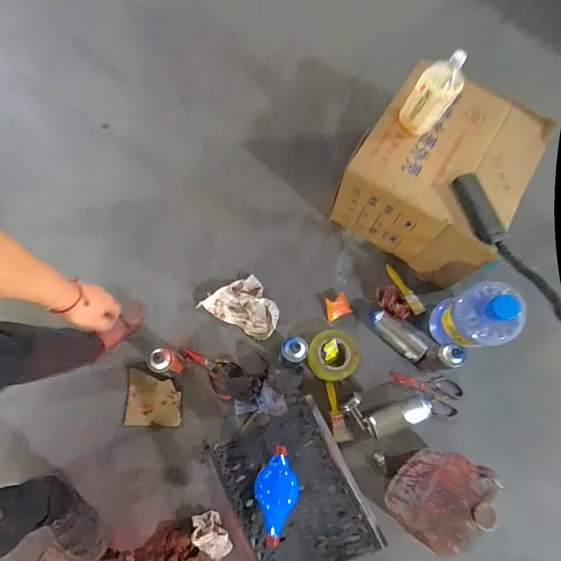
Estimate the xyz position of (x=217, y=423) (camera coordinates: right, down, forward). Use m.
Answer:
(-0.174, 0.397, 1.004)

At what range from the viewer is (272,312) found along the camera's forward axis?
42.66 inches

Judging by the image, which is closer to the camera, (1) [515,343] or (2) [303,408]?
(2) [303,408]

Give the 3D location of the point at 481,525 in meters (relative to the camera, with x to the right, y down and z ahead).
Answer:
(0.366, 0.445, 0.662)

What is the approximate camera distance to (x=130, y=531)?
0.91 metres

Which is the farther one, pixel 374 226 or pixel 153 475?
pixel 374 226

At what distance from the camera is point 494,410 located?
3.624ft

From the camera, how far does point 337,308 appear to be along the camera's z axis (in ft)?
3.58

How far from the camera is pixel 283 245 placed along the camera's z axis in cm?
119.4

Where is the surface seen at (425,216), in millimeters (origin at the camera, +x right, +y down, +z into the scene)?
(371, -162, 942)

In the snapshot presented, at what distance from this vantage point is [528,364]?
3.672 ft

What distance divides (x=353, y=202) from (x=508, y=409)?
0.78 m

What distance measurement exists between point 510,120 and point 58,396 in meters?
1.44

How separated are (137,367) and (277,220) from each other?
63.1 cm

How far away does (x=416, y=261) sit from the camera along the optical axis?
112.9 centimetres

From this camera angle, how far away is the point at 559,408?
3.547ft

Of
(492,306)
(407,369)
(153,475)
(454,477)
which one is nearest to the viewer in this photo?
(454,477)

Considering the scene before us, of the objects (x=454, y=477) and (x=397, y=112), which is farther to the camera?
(x=397, y=112)

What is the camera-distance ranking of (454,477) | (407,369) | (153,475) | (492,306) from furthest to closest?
(407,369) > (153,475) > (492,306) > (454,477)

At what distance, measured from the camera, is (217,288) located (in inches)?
44.22

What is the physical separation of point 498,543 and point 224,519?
27.89 inches

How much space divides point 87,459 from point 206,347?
1.393 feet

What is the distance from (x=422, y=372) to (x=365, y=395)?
18.0 centimetres
